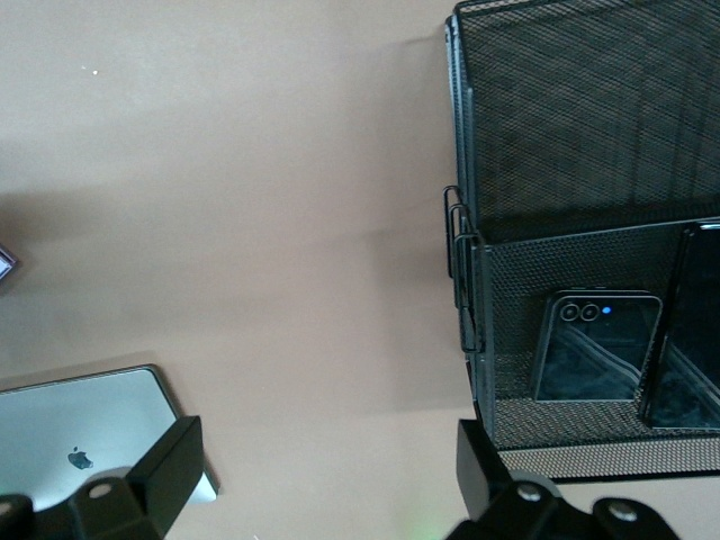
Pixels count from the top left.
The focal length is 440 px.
How far should I advance the hand so its fingertips are level with the long slim black phone @ (689, 326)?
A) 12.0cm B) 25.3cm C) 53.4cm D) 112.7cm
A)
Find the gripper displacement, left-right and up-down in the camera view, that aligns it with the long slim black phone @ (689, 326).
A) right by 22.7cm, up by 0.9cm B) left by 22.7cm, up by 0.9cm
A)
How far is the squarish black folded phone @ (593, 347) beyond where the jaws currently end, along the gripper axis?
A) 56.3cm B) 6.1cm C) 26.8cm D) 12.7cm
D)
How far do I shift left or right to line up with the squarish black folded phone @ (593, 347)?
A) left by 16.8cm B) right by 16.8cm
B)
